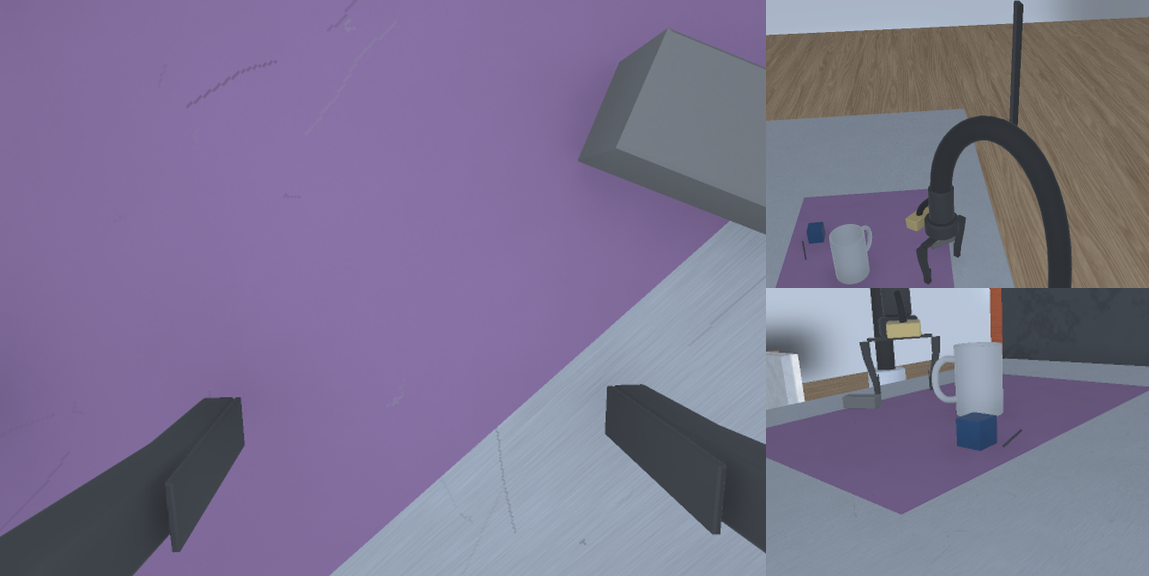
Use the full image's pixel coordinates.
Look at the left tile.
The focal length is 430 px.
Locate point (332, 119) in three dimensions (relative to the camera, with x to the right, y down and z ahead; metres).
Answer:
(-0.013, -0.043, 0.109)

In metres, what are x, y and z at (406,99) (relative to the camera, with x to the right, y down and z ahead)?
(0.006, -0.047, 0.108)

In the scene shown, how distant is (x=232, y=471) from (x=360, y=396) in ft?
0.142

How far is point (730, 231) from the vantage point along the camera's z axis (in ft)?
0.368

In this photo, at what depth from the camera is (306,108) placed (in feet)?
0.356

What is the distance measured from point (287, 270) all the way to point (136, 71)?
0.203ft

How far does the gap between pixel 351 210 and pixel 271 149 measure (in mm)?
26

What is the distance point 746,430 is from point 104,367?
17.9 centimetres

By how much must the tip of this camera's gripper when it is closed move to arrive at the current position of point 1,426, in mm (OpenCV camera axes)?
(-119, 7, 12)

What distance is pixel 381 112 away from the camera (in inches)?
4.27

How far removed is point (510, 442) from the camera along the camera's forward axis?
0.121 m

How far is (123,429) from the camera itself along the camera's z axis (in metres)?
0.122

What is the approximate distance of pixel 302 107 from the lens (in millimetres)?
109

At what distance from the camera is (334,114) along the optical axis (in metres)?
0.109

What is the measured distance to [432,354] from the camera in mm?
118

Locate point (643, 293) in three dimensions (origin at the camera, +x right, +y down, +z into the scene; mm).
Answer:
(69, 1, 114)

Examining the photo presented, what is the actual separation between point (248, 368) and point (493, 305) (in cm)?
6.9

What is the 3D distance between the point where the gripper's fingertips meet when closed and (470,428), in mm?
19

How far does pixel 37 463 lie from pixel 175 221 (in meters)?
0.082

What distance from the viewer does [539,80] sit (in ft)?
0.351

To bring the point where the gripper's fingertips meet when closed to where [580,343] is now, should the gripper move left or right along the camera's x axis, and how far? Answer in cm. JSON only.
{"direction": "right", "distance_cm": 4.3}
